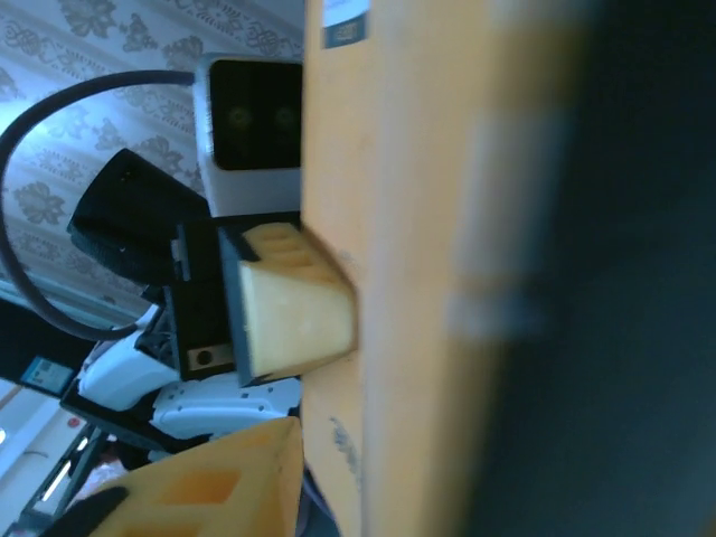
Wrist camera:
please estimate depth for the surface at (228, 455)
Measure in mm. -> 73 mm
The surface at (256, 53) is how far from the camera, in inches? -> 22.4 in
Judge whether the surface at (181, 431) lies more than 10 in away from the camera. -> yes
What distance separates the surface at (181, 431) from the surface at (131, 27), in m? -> 0.514 m
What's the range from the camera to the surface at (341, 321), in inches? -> 4.6 in
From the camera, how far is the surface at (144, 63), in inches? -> 23.0 in
